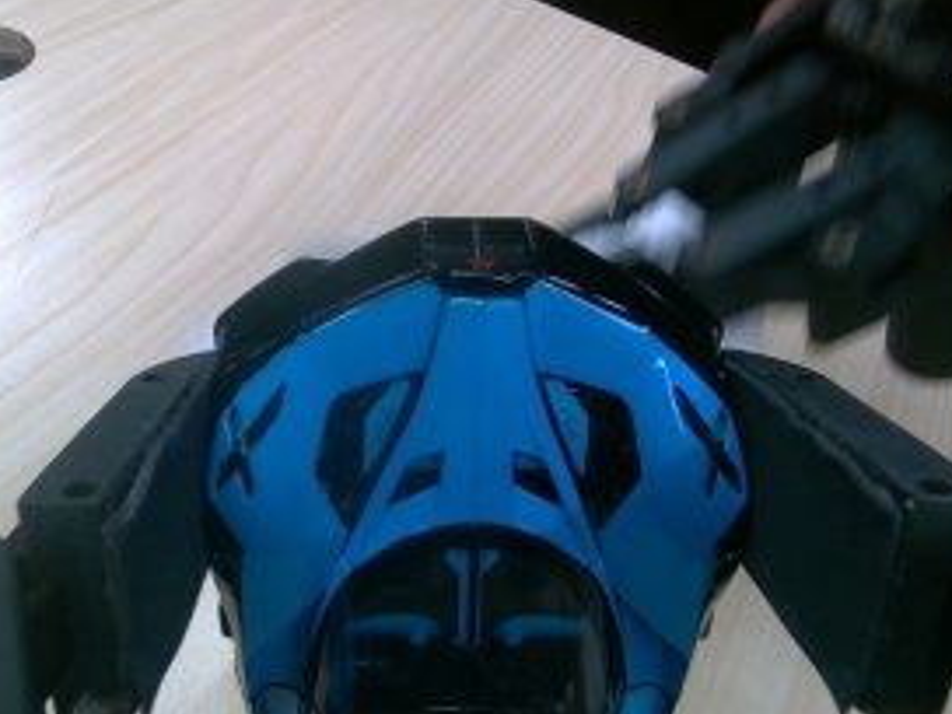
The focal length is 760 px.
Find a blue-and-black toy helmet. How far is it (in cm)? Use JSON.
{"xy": [474, 477], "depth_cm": 7.6}
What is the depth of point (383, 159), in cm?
34.0
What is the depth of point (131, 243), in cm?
28.9
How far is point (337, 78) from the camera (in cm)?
37.2
